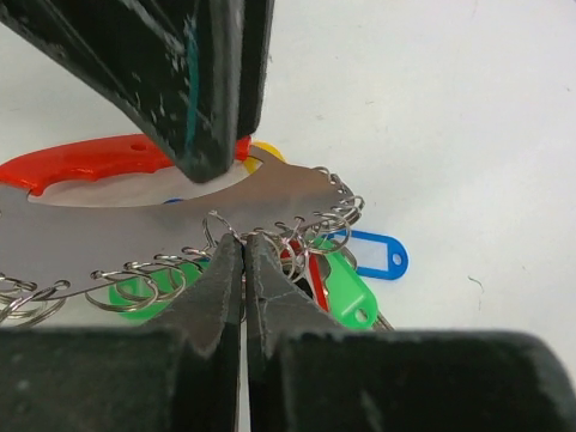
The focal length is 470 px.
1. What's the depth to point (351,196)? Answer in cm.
20 cm.
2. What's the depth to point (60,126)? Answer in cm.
20 cm.
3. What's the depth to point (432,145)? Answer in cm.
30 cm.
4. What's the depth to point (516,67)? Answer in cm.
39 cm.
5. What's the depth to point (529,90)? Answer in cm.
38 cm.
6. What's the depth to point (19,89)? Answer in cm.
20 cm.
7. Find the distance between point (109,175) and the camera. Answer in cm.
18 cm.
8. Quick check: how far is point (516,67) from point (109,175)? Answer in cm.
35 cm.
